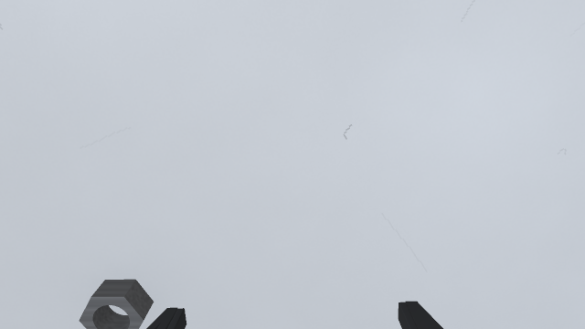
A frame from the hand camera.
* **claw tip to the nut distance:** 6 cm
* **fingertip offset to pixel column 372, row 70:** Right by 2 cm, then up by 7 cm, then forward by 2 cm
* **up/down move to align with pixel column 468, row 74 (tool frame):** Up by 7 cm
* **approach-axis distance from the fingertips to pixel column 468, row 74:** 2 cm
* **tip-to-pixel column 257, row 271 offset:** Left by 1 cm, then up by 0 cm, then forward by 2 cm
